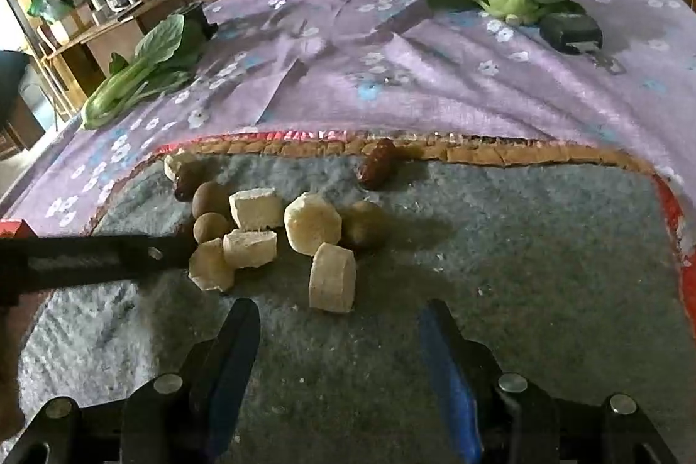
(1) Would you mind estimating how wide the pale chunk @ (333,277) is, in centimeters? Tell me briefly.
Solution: The true width of the pale chunk @ (333,277) is 2.0 centimeters.
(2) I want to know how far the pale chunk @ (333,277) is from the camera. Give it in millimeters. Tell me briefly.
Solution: Looking through the camera, the pale chunk @ (333,277) is about 157 millimeters away.
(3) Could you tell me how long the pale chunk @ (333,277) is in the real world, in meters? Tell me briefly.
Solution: The longest side of the pale chunk @ (333,277) is approximately 0.028 meters.
